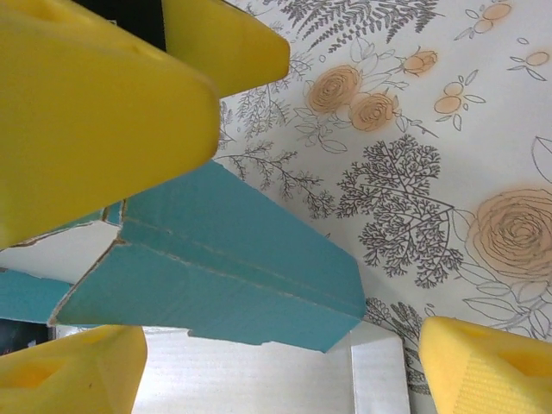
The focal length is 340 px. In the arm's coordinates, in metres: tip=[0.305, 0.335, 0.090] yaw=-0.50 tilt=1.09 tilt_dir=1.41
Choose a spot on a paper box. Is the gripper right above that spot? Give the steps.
Paper box: pixel (224, 259)
Spot straight below the gripper: (282, 335)
Error right in the picture ~ -0.006 m
Error up in the picture ~ 0.018 m
Picture right, in the arm's axes = (cos(yaw), sin(yaw)) = (cos(-0.50), sin(-0.50)) = (0.878, -0.479)
Picture up, in the arm's axes = (-sin(yaw), cos(yaw)) = (0.479, 0.878)
Move = error right * picture right + error up * picture up = -0.006 * (0.878, -0.479) + 0.018 * (0.479, 0.878) = (0.003, 0.019) m
Target = tip + move = (0.305, 0.335) + (0.003, 0.019) = (0.308, 0.354) m
Distance to move = sqrt(0.003**2 + 0.019**2) = 0.019 m
Lined up (within 0.02 m)? 0.019 < 0.02, so yes
